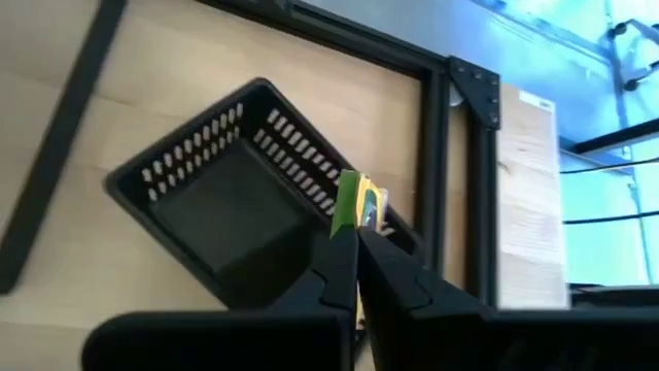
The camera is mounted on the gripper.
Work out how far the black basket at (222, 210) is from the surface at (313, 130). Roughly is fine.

~8 cm

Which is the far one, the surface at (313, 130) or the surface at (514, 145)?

The surface at (514, 145)

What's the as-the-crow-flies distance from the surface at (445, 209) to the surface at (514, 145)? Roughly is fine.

~12 cm

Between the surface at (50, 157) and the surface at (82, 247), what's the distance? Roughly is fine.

~6 cm

